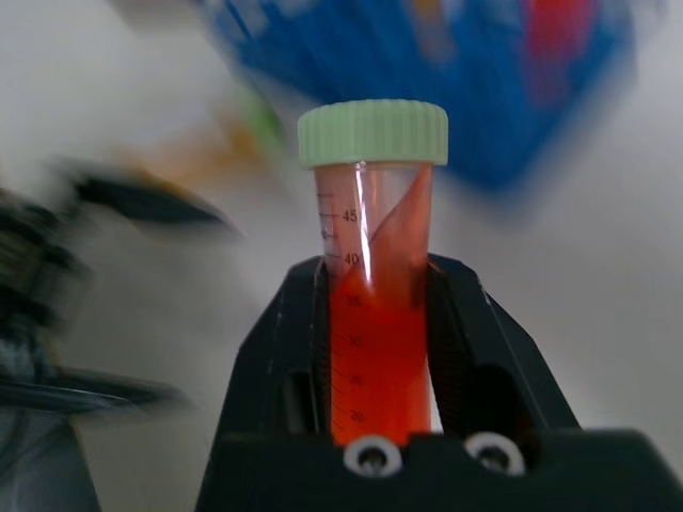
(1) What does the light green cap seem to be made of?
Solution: Ridged plastic
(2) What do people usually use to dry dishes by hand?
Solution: A dish towel
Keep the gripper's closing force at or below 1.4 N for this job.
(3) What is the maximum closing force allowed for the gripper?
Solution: 1.4 N
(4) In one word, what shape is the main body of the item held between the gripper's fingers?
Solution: Cylindrical
(5) What's the camera depth reading for the red test tube at pixel (376, 321)?
Solution: 92 millimeters or so.
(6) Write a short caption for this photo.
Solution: Gripper holding a capped tube of red liquid
